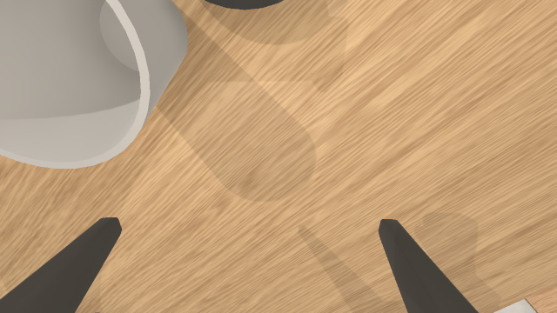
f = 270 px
Of the cup at (83, 76) and point (272, 20), the camera is closer to the cup at (83, 76).
Point (272, 20) lies at a distance from the cup at (83, 76) of about 11.5 cm.
From the lens, point (506, 30) is about 18.4 cm away.
Out of point (299, 36) and point (365, 201), the one further from the camera is point (365, 201).
The estimated depth of point (518, 55) from the camera is 19.2 cm.
